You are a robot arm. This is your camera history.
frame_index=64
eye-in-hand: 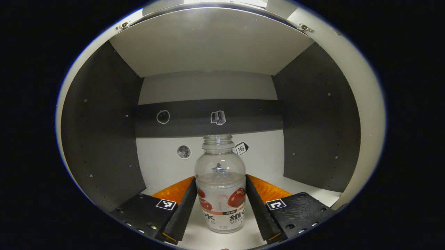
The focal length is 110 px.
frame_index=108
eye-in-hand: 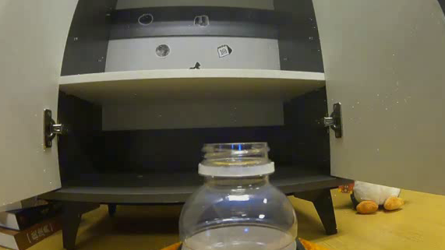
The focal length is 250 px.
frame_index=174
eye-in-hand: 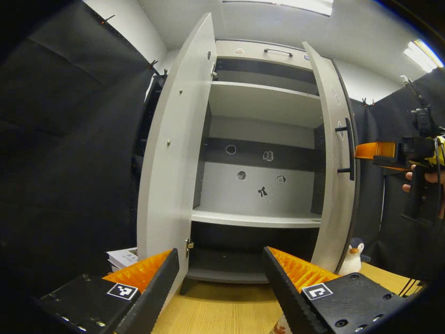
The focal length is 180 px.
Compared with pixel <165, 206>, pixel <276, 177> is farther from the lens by 50 centimetres.
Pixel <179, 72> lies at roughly 23 centimetres from the camera.
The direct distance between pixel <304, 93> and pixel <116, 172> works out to 106 centimetres.
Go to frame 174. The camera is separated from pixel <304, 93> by 51 centimetres.
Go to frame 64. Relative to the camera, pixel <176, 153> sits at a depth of 30 centimetres.
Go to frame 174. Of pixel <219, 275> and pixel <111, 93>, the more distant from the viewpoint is pixel <111, 93>.
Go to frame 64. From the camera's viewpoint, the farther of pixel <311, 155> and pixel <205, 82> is pixel <205, 82>.
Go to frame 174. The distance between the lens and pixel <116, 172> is 90 centimetres.
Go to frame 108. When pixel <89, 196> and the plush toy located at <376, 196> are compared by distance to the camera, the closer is pixel <89, 196>.
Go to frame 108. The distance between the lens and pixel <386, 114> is 29 centimetres.
